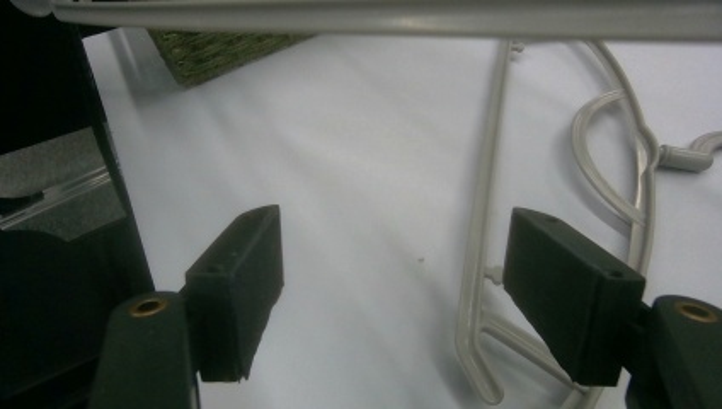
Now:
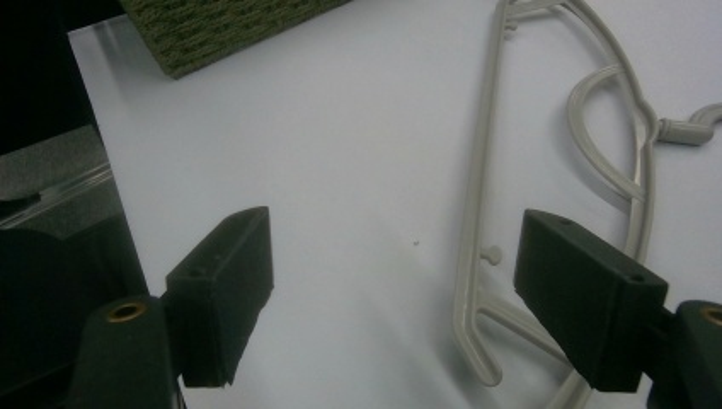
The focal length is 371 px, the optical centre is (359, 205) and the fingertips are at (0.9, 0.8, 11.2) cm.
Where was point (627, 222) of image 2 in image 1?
[627, 245]
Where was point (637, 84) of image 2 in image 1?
[639, 109]
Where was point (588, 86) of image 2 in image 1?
[592, 109]
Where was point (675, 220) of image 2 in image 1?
[674, 245]
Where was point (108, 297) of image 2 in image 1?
[115, 298]
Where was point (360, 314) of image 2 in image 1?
[365, 327]
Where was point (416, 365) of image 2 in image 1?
[419, 381]
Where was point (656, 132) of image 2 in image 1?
[657, 157]
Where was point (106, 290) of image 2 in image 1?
[112, 292]
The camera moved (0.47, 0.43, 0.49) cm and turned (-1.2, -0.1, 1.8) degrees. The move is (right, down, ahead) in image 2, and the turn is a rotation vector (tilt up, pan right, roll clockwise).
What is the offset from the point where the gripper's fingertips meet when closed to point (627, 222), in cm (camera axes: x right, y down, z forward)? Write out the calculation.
In image 1: (627, 245)
Lens distortion: small
Without the rotation = (627, 245) rotated by (1.2, 0.1, -1.8) degrees = (629, 229)
Parallax in y = 229 − 222 = 7 px, too small to triangulate
Depth ≈ 19.8 cm
Right of the camera = (x − centre x) × depth / focal length = (627 − 359) × 19.8 / 371 = 14.3 cm
Down from the camera = (y − centre y) × depth / focal length = (222 − 205) × 19.8 / 371 = 0.9 cm
From the fingertips = (right, down, depth) − fingertips = (14.3, 0.9, 19.8) − (0.9, 0.8, 11.2) = (13.4, 0.1, 8.6) cm
Between the fingers? no
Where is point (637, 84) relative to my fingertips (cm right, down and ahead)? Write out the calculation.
In image 1: (639, 109)
Lens distortion: small
Without the rotation = (639, 109) rotated by (1.2, 0.1, -1.8) degrees = (638, 92)
Parallax in y = 92 − 84 = 8 px, too small to triangulate
Depth ≈ 24.1 cm
Right of the camera ≈ 18.3 cm
Down from the camera ≈ -8.0 cm
From the fingertips = (right, down, depth) − fingertips = (18.3, -8.0, 24.1) − (0.9, 0.8, 11.2) = (17.4, -8.8, 12.9) cm
Between the fingers? no
